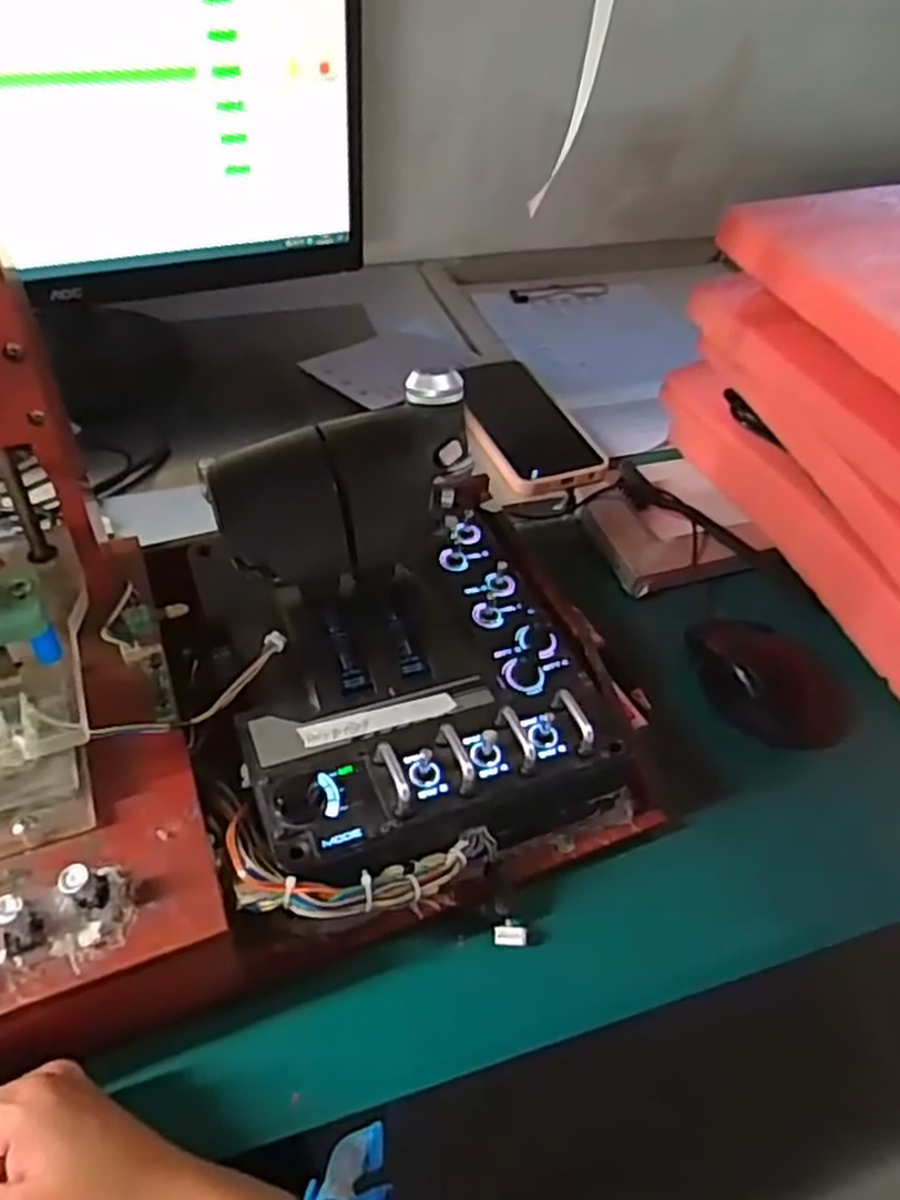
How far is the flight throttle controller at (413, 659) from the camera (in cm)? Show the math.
Edges: (316, 424), (503, 850)
True size ~ 24.4 cm
Size in the image = sqrt((503 - 316)**2 + (850 - 424)**2) = 465 px
Focal length ~ 800 px
Distance = focal length * true size / size in the image = 800 * 24.4 / 465 = 42.0 cm
